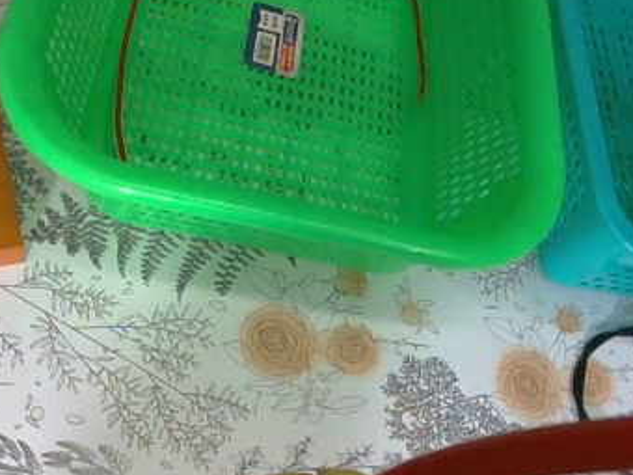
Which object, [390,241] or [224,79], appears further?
[224,79]

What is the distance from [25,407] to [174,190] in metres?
0.128

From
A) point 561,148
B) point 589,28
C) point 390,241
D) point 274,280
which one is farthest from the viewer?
point 589,28

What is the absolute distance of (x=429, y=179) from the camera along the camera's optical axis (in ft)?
1.447

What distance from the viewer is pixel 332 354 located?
38.4cm

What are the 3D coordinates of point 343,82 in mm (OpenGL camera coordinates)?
(17, 99, -467)

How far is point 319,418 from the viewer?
0.366 meters

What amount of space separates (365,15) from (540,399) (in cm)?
27.7

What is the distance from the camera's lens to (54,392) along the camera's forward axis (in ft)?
1.095

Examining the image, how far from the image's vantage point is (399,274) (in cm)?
41.9

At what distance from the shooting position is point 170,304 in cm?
37.0

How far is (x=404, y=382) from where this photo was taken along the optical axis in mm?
389

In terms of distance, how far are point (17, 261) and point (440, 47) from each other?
0.974 feet

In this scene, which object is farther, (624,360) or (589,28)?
(589,28)

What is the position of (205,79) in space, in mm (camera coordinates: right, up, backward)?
(-67, 95, -437)

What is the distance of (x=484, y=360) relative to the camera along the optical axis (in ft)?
1.348

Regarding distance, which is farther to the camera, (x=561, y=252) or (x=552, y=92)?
(x=561, y=252)

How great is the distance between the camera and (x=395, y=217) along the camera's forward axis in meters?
0.435

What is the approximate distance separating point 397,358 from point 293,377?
0.061 meters

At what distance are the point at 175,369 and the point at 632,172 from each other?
34.9 cm

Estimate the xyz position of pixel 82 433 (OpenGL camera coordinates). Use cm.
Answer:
(-10.7, -9.0, -32.9)

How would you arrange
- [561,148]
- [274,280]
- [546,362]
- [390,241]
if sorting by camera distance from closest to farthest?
[390,241]
[561,148]
[274,280]
[546,362]

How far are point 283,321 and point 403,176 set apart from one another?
0.125m
